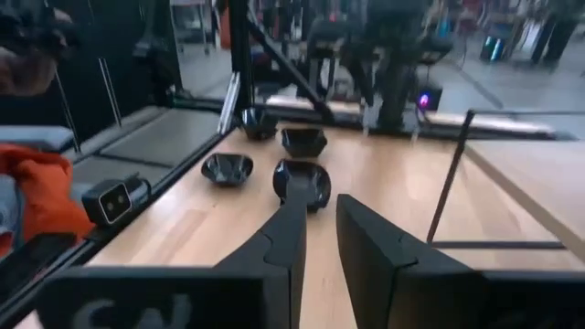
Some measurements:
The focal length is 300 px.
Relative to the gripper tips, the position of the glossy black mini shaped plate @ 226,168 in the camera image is higher.
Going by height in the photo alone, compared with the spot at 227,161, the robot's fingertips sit lower.
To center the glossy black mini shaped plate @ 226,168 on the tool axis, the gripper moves 12.2 centimeters left and 12.7 centimeters down.
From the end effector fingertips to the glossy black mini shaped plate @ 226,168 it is 40.3 centimeters.
